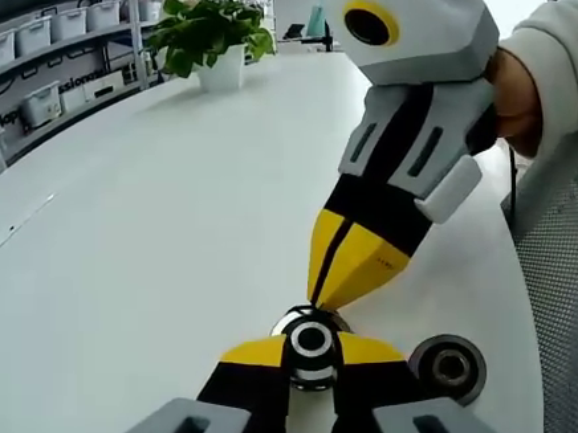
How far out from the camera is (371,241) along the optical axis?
0.115 meters

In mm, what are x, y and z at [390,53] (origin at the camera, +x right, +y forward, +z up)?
(47, 112, 79)

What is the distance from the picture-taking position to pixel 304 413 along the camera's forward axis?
0.112m

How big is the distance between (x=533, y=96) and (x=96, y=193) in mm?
464

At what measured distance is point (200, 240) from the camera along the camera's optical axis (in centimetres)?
22.4

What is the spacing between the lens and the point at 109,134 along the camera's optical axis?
1.846 feet

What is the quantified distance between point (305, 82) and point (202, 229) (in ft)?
2.039

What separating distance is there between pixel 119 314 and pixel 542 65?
32.3cm

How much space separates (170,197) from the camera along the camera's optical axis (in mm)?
284

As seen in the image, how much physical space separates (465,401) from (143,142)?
1.806ft

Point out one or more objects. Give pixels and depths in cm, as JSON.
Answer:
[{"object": "wheel", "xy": [308, 346], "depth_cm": 12.4}]

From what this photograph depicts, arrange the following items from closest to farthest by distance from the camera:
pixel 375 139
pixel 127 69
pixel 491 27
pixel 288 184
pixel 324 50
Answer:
pixel 491 27 < pixel 375 139 < pixel 288 184 < pixel 324 50 < pixel 127 69

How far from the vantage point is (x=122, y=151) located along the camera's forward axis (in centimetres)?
43.6

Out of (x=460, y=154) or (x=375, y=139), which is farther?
(x=375, y=139)

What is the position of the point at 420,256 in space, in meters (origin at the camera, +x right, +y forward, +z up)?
(0.094, 0.185, -0.029)

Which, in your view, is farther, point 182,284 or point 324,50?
point 324,50

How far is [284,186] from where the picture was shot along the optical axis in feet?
0.910

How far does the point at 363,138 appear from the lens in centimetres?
15.2
